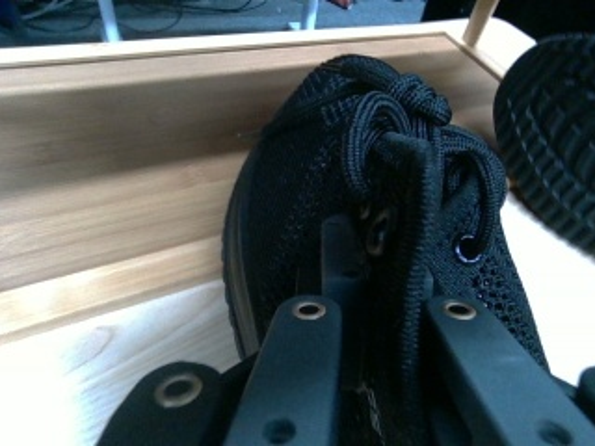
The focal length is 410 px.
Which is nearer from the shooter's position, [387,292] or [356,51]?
[387,292]

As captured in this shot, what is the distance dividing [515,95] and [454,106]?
0.078 m

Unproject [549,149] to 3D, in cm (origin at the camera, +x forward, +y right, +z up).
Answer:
(25.2, 16.4, 4.8)

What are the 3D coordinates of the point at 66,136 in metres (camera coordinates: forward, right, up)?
(0.255, -0.142, 0.053)

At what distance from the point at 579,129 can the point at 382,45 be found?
0.214 metres

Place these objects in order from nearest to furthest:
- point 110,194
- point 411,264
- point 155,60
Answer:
point 411,264
point 110,194
point 155,60

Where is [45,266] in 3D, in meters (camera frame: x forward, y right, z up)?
(0.199, -0.120, -0.021)

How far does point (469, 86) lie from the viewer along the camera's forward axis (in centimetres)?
36.6

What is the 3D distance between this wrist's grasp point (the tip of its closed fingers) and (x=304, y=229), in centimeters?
1.6

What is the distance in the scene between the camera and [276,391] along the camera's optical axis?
54mm

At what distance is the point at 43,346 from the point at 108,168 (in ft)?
0.351

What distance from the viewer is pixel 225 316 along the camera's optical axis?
0.201 m

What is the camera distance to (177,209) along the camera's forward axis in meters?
0.232

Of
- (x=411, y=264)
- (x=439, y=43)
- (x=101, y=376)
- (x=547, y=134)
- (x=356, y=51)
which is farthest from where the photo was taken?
(x=439, y=43)

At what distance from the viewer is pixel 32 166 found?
9.32 inches

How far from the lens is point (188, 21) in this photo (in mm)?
1738

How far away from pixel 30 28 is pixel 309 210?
1868 mm

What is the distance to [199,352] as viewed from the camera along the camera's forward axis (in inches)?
7.41

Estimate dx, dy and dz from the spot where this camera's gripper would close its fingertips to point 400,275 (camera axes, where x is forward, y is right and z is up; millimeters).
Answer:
(-35, 4, -3)

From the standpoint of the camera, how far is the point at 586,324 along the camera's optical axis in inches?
8.76

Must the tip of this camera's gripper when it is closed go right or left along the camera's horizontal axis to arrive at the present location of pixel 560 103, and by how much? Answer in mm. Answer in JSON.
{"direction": "right", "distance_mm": 149}

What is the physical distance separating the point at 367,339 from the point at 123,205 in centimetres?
18.6

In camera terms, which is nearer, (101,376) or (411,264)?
(411,264)

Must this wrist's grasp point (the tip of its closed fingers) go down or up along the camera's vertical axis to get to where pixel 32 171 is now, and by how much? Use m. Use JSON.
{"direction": "up", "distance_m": 0.036}

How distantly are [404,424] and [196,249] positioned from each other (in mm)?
159

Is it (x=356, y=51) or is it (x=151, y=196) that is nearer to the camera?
(x=151, y=196)

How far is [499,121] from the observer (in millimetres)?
276
